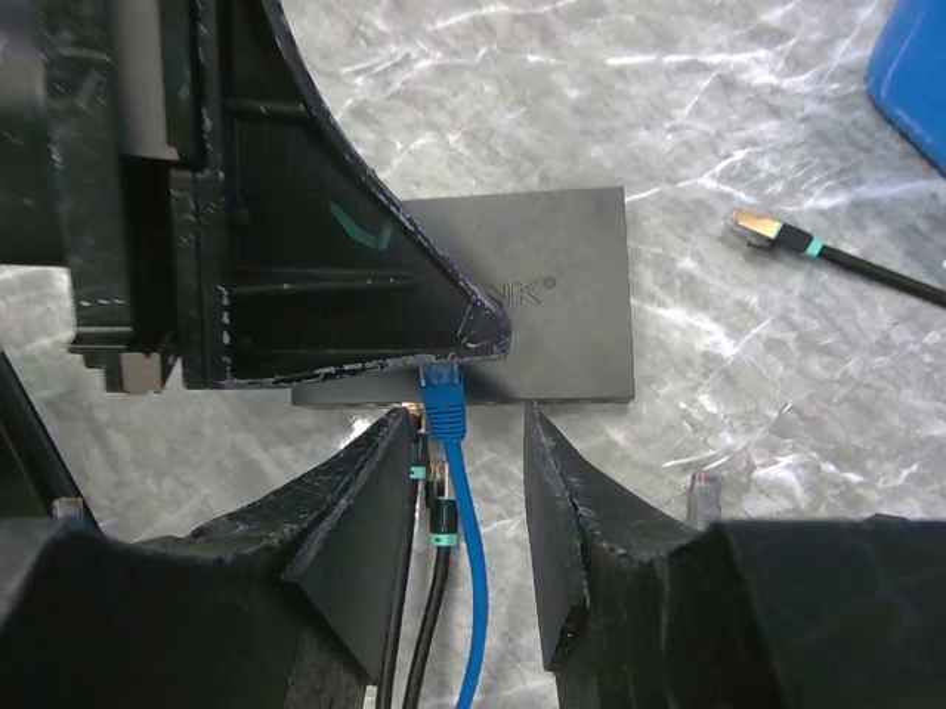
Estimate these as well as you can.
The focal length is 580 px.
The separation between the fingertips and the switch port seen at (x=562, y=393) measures 4.6 inches.
